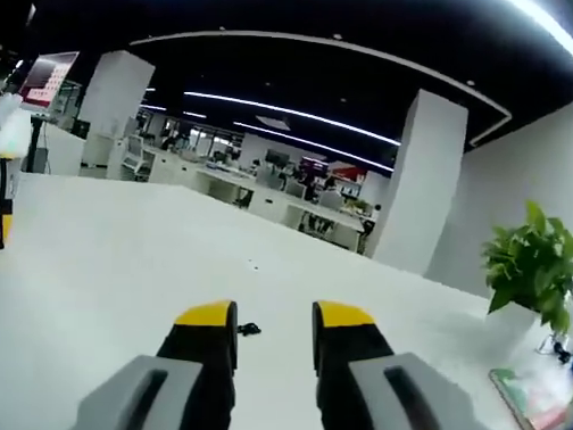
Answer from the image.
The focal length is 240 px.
farther from viewpoint the small black buckle located at (248, 329) vs point (275, 163) = Point (275, 163).
sensor-to-white table located at (106, 270) distance = 0.27m.
point (173, 38) camera distance = 2.70m.
